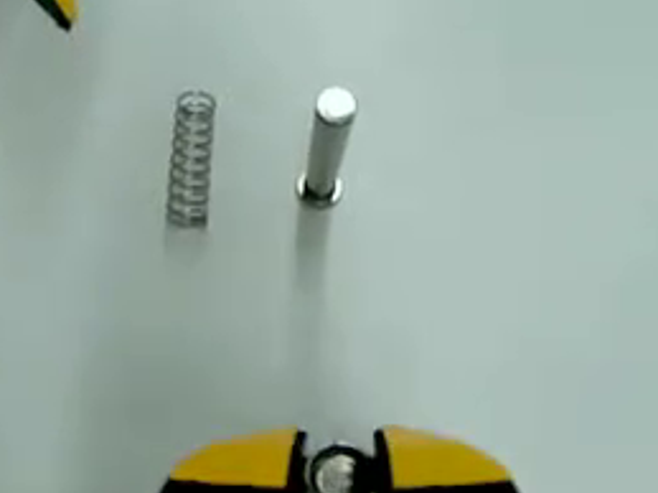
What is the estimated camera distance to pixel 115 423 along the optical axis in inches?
6.65

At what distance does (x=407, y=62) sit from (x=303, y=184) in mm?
79

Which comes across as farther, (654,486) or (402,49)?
(402,49)

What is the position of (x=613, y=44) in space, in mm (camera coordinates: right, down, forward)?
(158, -107, 249)

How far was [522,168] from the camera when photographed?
217 millimetres

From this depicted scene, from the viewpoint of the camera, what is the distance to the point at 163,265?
7.44 inches

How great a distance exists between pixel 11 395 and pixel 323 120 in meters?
0.149

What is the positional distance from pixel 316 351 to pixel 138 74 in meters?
0.138

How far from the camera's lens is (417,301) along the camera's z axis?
19.4 centimetres

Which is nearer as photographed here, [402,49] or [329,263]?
[329,263]

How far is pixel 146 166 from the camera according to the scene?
20.0 centimetres

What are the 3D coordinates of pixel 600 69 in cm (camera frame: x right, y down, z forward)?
(14.2, -8.9, 24.1)

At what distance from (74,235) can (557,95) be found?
22.2cm

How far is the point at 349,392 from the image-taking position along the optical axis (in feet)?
0.595

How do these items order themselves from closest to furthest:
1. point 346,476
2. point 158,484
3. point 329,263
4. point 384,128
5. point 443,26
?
point 346,476 < point 158,484 < point 329,263 < point 384,128 < point 443,26

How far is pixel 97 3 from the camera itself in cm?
22.5

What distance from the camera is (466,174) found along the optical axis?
21.3 centimetres

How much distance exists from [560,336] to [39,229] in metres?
0.207

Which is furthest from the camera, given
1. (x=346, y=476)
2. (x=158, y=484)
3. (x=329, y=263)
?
(x=329, y=263)

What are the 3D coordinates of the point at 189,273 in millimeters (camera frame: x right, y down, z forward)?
(-50, 10, 189)

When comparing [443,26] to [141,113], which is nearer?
[141,113]

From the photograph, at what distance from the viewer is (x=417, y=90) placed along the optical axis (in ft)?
0.736

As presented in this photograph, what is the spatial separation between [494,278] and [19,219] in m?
0.188
